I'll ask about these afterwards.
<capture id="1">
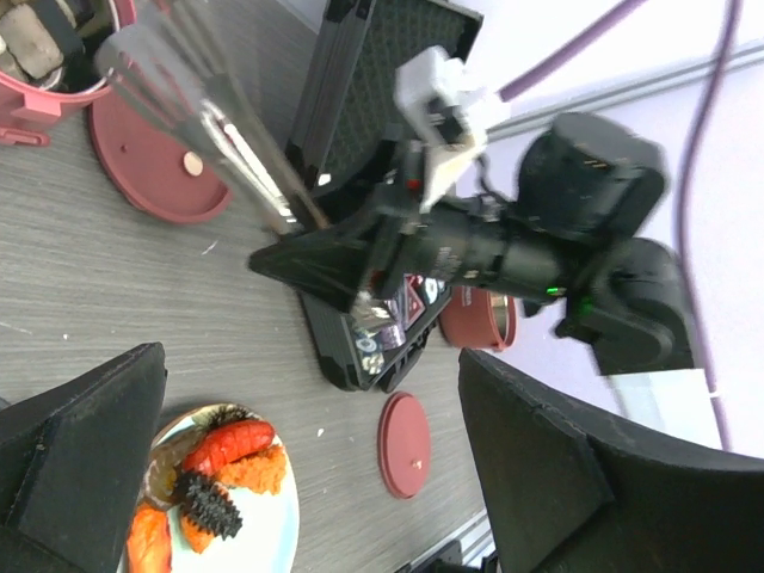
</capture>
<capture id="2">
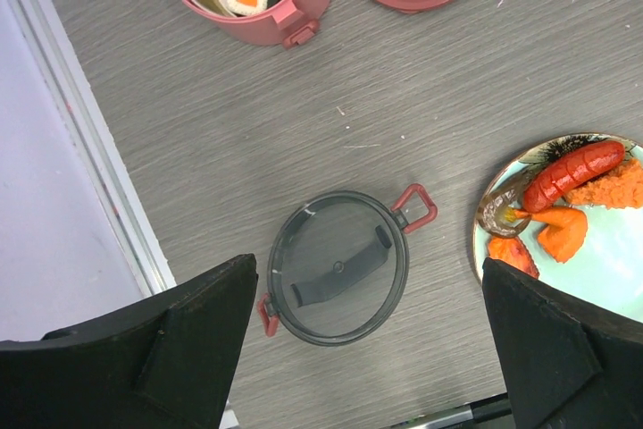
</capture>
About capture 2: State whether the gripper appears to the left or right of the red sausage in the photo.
left
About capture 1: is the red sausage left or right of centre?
left
